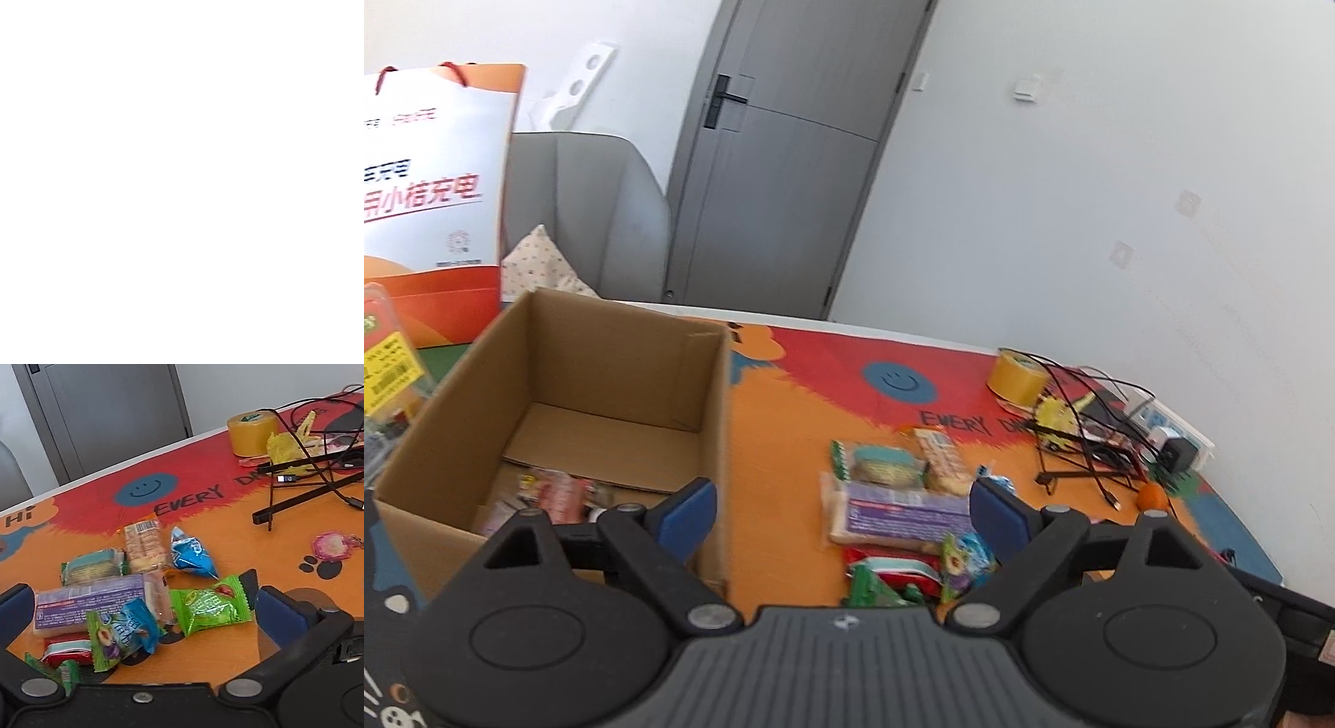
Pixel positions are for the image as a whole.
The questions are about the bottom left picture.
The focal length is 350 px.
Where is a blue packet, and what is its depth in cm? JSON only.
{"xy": [191, 555], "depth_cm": 30.7}
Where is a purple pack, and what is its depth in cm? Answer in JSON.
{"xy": [86, 601], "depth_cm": 28.9}
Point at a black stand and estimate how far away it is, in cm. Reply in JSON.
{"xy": [319, 485], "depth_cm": 38.1}
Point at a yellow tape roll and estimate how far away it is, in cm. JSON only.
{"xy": [252, 433], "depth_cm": 47.6}
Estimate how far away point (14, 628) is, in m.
0.109
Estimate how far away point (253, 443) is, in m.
0.481
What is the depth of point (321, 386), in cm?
82.0
